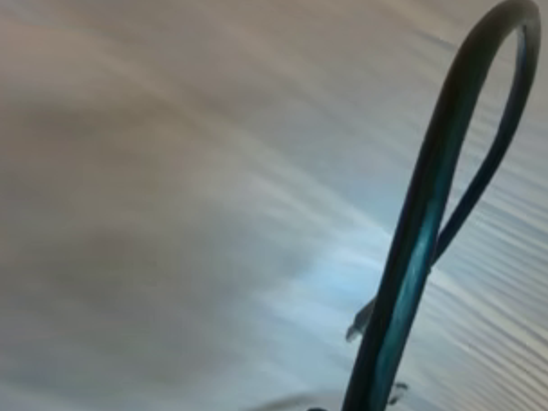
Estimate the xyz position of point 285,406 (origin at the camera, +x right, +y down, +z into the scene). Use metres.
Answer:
(0.007, 0.111, 0.320)

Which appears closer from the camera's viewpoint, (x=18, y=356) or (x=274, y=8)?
(x=18, y=356)

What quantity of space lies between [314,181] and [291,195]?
0.015 meters

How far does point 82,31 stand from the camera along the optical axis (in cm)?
32.1

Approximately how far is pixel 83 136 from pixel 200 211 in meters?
0.070

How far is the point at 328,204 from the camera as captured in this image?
1.077 ft

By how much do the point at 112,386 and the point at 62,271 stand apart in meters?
0.065

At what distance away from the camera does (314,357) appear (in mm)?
323

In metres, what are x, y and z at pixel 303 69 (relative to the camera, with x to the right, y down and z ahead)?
(0.018, -0.075, 0.331)

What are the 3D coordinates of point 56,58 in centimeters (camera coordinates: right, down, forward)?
(-10.9, -7.4, 31.9)

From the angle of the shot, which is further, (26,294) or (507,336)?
(507,336)

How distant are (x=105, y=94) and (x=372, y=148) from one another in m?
0.145

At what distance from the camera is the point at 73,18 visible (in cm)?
32.1

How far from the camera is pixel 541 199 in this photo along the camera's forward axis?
34.1cm

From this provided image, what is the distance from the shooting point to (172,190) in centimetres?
32.1

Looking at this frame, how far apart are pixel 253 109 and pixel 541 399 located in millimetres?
244

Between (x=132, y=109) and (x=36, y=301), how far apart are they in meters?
0.110

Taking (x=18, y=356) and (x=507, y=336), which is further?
(x=507, y=336)

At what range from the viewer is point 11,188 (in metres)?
0.314

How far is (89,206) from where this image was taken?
0.317m

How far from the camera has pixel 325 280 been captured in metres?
0.326
